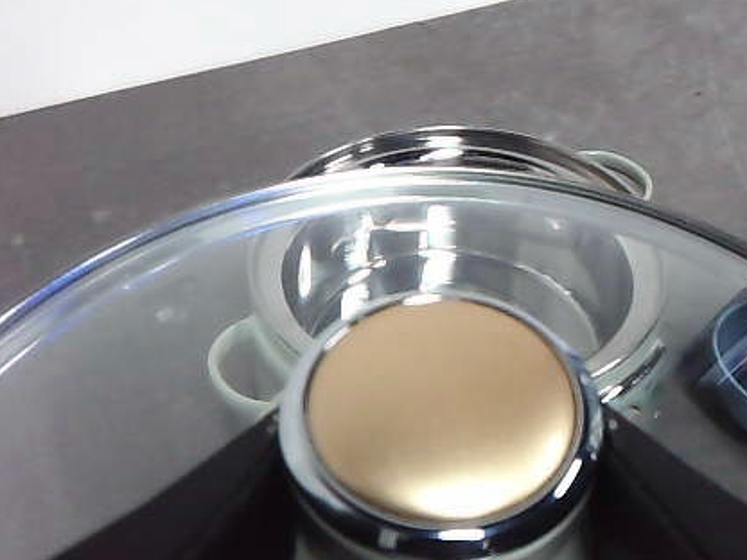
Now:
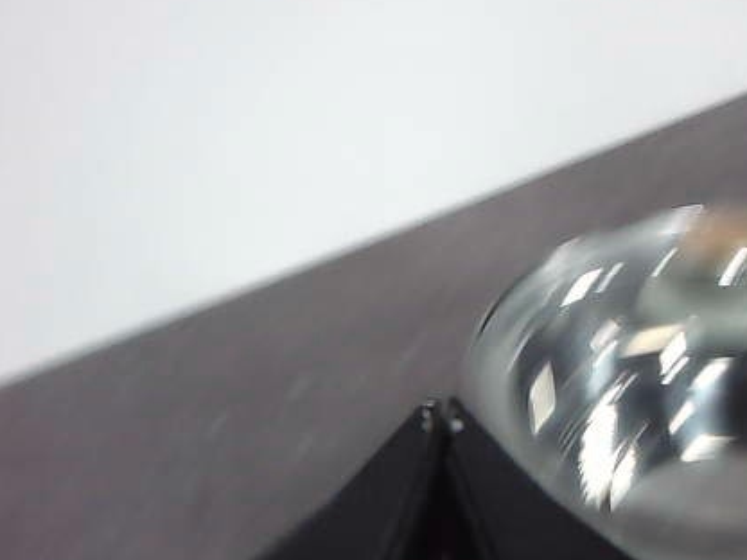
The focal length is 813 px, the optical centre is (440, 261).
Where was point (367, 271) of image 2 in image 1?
[187, 105]
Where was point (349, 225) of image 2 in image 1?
[173, 53]
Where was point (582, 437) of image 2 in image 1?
[343, 294]
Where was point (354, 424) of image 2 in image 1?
hidden
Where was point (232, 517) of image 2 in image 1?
hidden
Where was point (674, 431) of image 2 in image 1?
hidden
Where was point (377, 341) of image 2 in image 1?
[187, 179]
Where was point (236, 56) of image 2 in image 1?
out of view
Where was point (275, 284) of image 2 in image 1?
[91, 103]
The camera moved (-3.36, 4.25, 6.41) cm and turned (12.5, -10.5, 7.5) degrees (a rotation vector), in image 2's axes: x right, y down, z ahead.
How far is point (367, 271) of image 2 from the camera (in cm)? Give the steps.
Match in image 1: (187, 105)
Lens distortion: small
Corrected for the turn = (187, 105) rotated by (-12.5, 10.5, -7.5) degrees = (340, 310)
Parallax in y = 310 - 271 = 39 px
Pixels from centre = 310 - 261 = 49 px
Depth = (focal length * move down - pixels from centre * move ahead) / parallax = (813 * 4.25 - 49 * 6.41) / 39 = (3455.25 - 314.09) / 39 = 3141.16 / 39 = 80.5 cm
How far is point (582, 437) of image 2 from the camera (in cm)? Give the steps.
Match in image 1: (343, 294)
Lens distortion: small
Corrected for the turn = (343, 294) rotated by (-12.5, 10.5, -7.5) degrees = (509, 479)
Parallax in x = 509 - 582 = -73 px
Pixels from centre = 509 - 440 = 69 px
Depth = (focal length * move right - pixels from centre * move ahead) / parallax = (813 * (-3.36) - 69 * 6.41) / (-73) = (-2731.68 - 442.29) / (-73) = -3173.97 / (-73) = 43.5 cm
